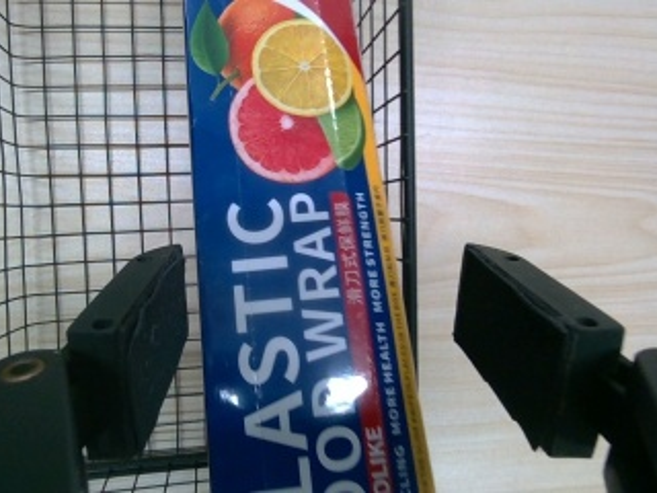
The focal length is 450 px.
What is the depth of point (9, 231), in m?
0.19
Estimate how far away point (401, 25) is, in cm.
13.5
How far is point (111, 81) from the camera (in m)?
0.20
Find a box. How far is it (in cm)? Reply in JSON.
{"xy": [317, 428], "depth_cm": 9.9}
